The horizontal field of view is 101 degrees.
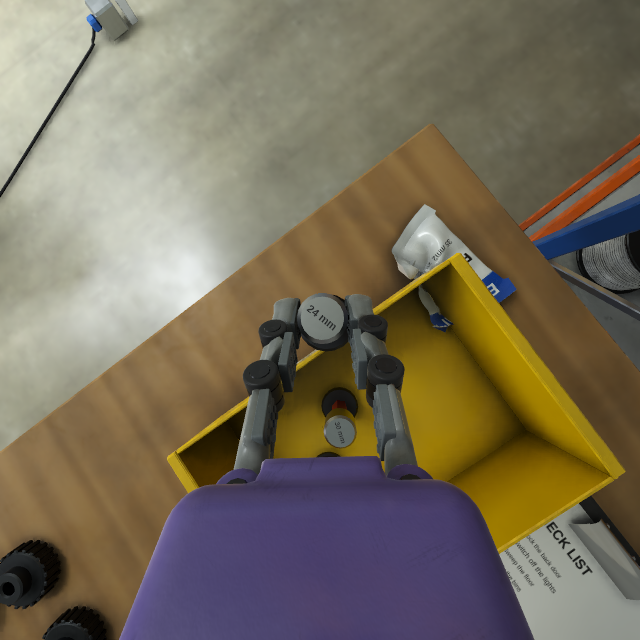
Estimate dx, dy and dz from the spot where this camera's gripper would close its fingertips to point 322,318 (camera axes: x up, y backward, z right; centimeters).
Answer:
(0.4, 0.9, -0.1)

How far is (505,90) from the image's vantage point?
1.194 m

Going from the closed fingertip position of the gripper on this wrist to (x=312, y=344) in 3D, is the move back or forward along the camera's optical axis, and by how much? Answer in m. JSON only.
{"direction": "forward", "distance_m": 0.068}

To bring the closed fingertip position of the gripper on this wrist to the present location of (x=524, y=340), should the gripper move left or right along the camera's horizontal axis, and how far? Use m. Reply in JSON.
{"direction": "right", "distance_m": 0.166}

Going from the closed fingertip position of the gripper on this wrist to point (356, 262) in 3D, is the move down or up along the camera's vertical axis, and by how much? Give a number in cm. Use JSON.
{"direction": "up", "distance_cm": 7.6}

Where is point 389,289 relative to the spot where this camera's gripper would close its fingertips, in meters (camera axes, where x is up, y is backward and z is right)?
(0.041, -0.200, 0.086)

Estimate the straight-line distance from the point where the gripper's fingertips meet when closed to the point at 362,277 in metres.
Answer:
0.216

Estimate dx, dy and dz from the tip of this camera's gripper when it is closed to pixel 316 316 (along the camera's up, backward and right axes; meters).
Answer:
(0.005, 0.009, -0.003)

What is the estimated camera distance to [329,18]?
1.249 meters

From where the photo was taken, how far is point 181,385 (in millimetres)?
339

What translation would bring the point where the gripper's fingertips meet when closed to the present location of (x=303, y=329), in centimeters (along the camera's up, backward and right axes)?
(-0.1, 0.9, -0.9)

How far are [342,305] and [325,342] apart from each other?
1.9 cm

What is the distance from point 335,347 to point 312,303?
8.2 centimetres

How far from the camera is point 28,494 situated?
34.3 centimetres

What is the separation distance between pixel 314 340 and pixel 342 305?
2.1 centimetres

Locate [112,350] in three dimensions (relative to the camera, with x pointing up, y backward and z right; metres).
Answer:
(-0.143, -1.238, -0.976)

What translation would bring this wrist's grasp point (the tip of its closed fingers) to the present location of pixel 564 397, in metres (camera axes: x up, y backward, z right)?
(-0.060, -0.083, 0.196)

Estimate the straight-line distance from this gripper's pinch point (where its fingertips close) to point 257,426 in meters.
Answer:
0.063

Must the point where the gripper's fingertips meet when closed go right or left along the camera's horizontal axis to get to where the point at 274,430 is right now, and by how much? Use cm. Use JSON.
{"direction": "left", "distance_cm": 1.8}

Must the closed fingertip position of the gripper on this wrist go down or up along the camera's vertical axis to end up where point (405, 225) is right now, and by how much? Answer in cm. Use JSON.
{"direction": "up", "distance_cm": 12.2}
